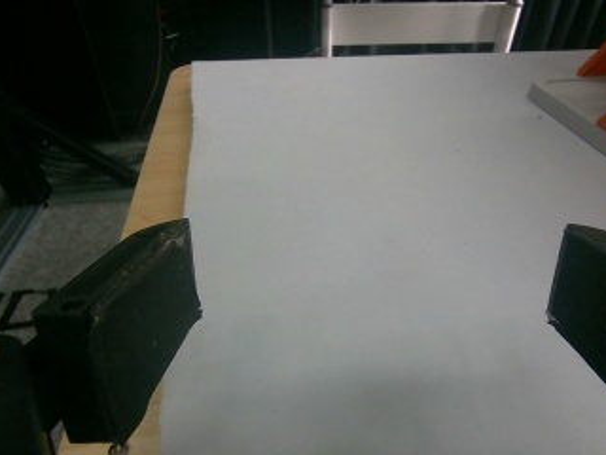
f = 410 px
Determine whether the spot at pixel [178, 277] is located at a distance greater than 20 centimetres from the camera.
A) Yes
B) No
B) No

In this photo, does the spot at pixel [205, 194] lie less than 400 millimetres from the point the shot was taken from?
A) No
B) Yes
B) Yes

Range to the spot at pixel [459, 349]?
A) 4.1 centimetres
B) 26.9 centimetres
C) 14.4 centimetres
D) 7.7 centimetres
C) 14.4 centimetres

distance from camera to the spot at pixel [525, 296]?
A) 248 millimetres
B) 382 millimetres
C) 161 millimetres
C) 161 millimetres

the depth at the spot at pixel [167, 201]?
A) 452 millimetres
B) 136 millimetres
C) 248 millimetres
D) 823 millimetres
C) 248 millimetres

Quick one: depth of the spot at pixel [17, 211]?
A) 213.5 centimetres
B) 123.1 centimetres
B) 123.1 centimetres

